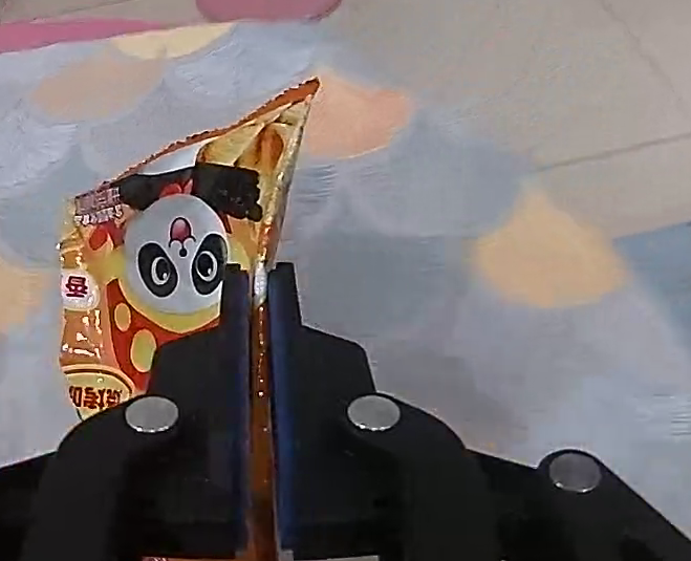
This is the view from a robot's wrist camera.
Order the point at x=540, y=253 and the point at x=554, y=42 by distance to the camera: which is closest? point at x=540, y=253
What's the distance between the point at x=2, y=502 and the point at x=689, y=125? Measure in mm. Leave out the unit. 1399
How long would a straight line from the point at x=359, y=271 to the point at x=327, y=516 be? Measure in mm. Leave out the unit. 131
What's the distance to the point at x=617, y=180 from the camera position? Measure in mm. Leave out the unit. 1129
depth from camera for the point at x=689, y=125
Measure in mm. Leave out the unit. 1193
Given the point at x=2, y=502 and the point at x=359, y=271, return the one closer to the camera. point at x=2, y=502
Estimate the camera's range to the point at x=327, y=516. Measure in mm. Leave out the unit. 73
